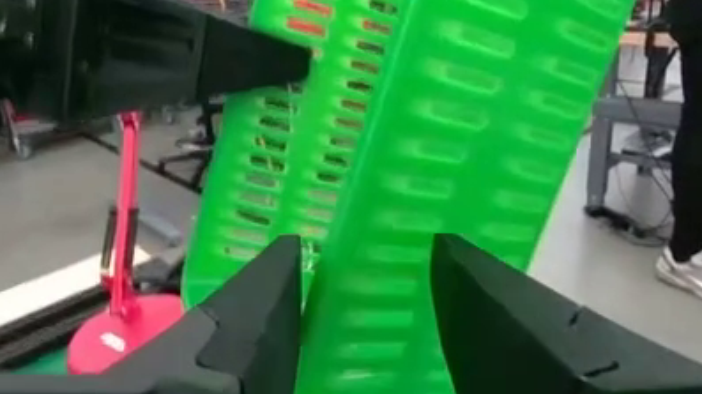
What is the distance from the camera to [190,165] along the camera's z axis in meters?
3.35

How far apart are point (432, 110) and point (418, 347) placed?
0.174ft

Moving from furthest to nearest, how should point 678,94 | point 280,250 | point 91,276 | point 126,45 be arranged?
point 678,94 > point 91,276 > point 126,45 > point 280,250

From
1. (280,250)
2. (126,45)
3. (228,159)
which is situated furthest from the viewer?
(228,159)

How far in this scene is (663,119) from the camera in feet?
8.07

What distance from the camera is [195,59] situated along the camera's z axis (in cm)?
17.5

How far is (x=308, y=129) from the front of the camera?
20.6cm

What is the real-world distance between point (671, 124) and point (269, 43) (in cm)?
264.8

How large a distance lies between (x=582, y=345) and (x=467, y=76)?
53 mm

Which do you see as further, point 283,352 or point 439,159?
point 439,159

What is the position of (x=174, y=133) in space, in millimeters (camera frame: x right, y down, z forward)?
(-1211, -437, 3802)

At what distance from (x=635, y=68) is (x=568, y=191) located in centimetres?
72.5

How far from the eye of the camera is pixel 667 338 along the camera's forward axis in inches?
76.46

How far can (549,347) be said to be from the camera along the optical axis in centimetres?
6.7

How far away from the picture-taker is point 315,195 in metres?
0.21

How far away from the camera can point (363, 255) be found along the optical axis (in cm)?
11.0

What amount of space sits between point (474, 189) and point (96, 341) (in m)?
0.57

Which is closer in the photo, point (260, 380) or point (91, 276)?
point (260, 380)

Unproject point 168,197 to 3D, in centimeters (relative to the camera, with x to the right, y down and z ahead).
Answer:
(-97.9, -0.2, 300.2)

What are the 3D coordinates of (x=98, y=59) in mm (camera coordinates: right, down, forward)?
(-77, -42, 165)

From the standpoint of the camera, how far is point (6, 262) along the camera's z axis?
2513 millimetres

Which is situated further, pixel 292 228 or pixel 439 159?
pixel 292 228
